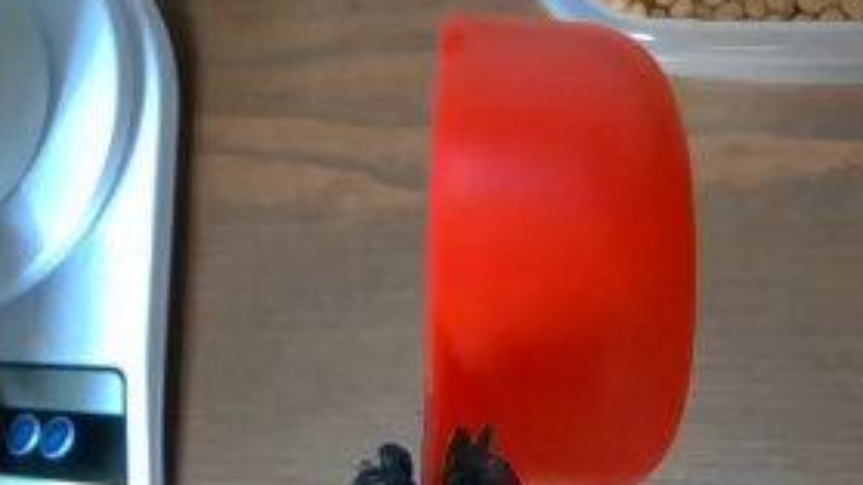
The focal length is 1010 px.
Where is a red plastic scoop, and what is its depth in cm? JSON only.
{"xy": [561, 205], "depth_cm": 10.7}
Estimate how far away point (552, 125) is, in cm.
11.0
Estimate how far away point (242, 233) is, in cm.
34.2
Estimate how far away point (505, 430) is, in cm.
10.6
